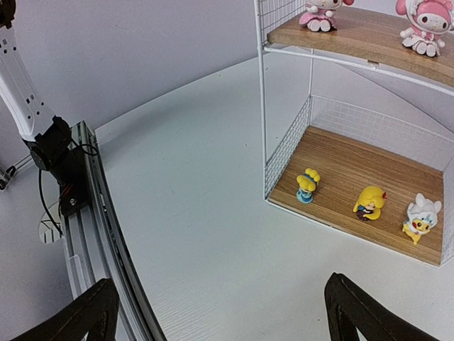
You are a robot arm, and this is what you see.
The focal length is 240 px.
Along the gripper's pointing direction, the bottom board at pixel (x=350, y=165) lies ahead of the fingertips by 27.7cm.
Along the gripper's pointing direction, the bunny at pixel (x=317, y=17) lies ahead of the fingertips by 15.9cm.
Along the gripper's pointing direction, the toy at pixel (x=423, y=219) lies ahead of the fingertips by 11.6cm.
